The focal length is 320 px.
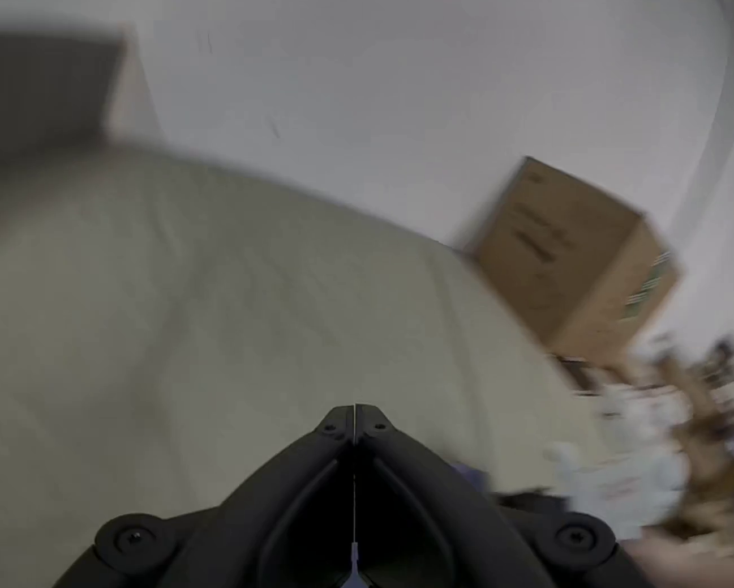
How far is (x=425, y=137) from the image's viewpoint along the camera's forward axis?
1037 mm

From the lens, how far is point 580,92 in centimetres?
98.8

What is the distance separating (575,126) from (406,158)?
79.7cm

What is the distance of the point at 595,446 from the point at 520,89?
118.9 cm

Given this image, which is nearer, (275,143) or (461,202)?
(275,143)

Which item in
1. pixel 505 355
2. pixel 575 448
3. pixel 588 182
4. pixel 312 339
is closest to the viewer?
pixel 312 339

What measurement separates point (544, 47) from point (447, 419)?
1.328 metres

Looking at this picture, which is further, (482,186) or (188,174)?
(482,186)

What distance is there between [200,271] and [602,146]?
165.8 centimetres

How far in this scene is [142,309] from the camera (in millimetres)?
341

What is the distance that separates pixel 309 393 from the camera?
0.373 meters

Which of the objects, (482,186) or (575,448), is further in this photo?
(482,186)

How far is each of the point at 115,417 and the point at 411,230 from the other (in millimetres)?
1155

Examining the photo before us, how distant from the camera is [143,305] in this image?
346 mm

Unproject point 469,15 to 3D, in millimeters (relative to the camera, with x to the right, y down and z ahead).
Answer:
(369, -950, 794)

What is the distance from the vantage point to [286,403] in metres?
0.345

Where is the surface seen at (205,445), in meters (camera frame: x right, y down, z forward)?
(-0.149, 0.144, 0.256)

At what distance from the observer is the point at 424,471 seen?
7.2 cm

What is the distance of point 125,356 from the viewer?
0.279m

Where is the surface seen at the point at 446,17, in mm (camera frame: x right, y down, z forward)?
(282, -919, 795)

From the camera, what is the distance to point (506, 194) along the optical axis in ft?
4.000

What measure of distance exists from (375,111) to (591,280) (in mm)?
858

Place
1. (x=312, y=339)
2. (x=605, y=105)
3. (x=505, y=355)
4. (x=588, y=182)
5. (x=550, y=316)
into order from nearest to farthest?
(x=312, y=339)
(x=505, y=355)
(x=550, y=316)
(x=605, y=105)
(x=588, y=182)
